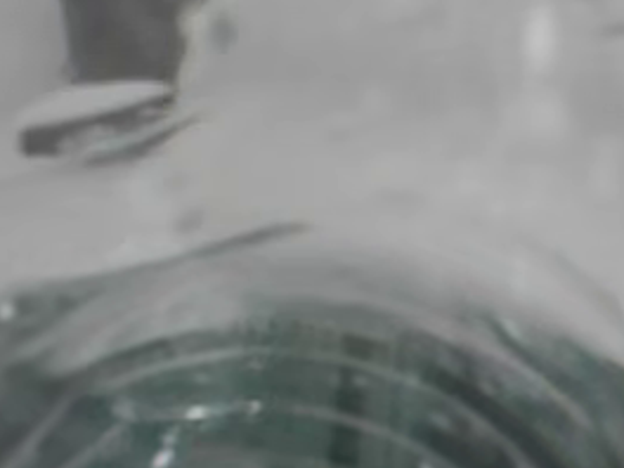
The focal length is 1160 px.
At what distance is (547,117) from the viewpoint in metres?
0.40

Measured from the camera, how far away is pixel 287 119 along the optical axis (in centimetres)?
36.9

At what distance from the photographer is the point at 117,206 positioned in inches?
12.30

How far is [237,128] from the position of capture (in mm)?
359

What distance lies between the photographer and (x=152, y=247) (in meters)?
0.29

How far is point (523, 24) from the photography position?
457mm

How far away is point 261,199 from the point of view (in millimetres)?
326

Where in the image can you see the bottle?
[308, 348]

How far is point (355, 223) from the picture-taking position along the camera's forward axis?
32.3 centimetres
